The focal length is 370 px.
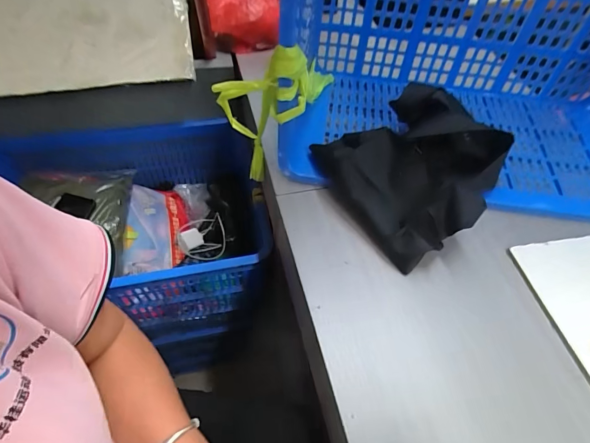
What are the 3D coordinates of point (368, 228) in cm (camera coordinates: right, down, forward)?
(10.6, 1.0, 53.0)

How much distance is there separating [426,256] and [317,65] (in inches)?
17.77

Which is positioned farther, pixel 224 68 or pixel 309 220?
pixel 224 68

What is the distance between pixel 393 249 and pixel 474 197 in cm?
12.3

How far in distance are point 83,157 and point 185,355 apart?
0.58m

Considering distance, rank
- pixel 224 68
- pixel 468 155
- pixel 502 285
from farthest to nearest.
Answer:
1. pixel 224 68
2. pixel 468 155
3. pixel 502 285

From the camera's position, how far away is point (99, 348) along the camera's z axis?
367 mm

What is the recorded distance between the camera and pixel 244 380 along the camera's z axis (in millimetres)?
1050

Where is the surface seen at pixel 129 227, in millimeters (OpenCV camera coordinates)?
(-391, 14, 874)

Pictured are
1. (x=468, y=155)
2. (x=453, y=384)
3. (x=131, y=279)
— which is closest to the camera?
(x=453, y=384)

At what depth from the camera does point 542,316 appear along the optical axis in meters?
0.48

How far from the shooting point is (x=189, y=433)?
1.168 feet

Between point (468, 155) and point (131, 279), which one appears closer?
point (468, 155)

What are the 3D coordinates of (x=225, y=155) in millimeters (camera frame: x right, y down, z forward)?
(-174, -166, 922)

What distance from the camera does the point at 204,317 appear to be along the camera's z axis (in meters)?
0.84

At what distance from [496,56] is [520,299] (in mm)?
470

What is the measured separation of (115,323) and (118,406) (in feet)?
0.26

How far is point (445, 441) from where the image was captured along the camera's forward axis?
39.4 centimetres

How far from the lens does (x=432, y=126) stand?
56.7 cm

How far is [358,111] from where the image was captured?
70.4 centimetres

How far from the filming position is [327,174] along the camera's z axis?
582mm

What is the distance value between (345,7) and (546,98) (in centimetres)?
44.1

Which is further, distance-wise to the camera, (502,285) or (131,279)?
(131,279)
